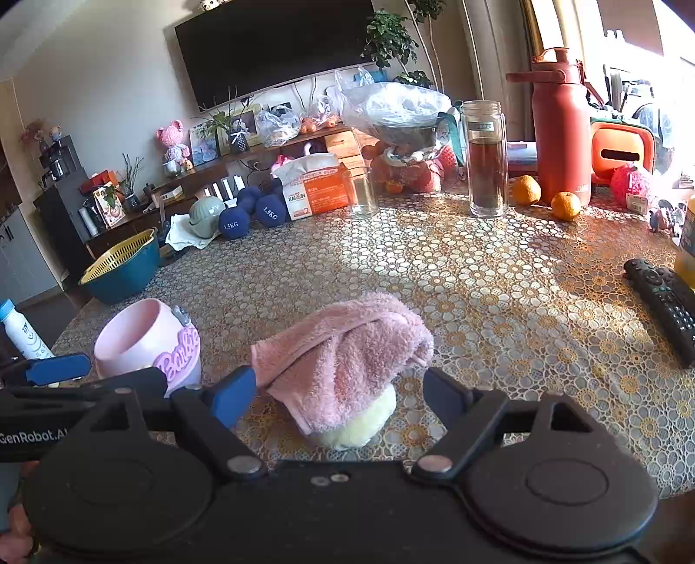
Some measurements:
1. How far is the basket located at (143,340) from where the picture was taken (centimetres)? Roughly is fine. Answer in a sentence.
Relative to the camera, the basket located at (143,340) sits at a depth of 23 cm.
2. Need depth of the towel located at (342,350) from the camera. Report lengths in centimetres. Roughly is fine. Answer in a sentence.
The scene depth at the towel located at (342,350) is 21 cm.
3. Estimate how far from the lens pixel (262,324) is. Report lengths in centimetres. Roughly is fine. Answer in a sentence.
The photo places pixel (262,324) at a depth of 37 cm.
4. Camera-to-pixel (499,253) range (centimetres)? Roughly is fine. Answer in a sentence.
The photo places pixel (499,253) at a depth of 37 cm.
5. Is pixel (311,295) less than 64 cm out from the lens? (yes/no)
yes
6. How far does the camera sit from pixel (220,293) (centimetres)? Roughly is fine. Answer in a sentence.
Pixel (220,293) sits 45 cm from the camera.
7. How far into the scene is pixel (203,227), counting from the camera (centimetres)? Roughly is fine. Answer in a sentence.
In this image, the depth of pixel (203,227) is roughly 61 cm.
8. What depth does the camera see pixel (76,269) at (centimetres)? Roughly is fine. Answer in a sentence.
Looking through the camera, pixel (76,269) is about 213 cm away.
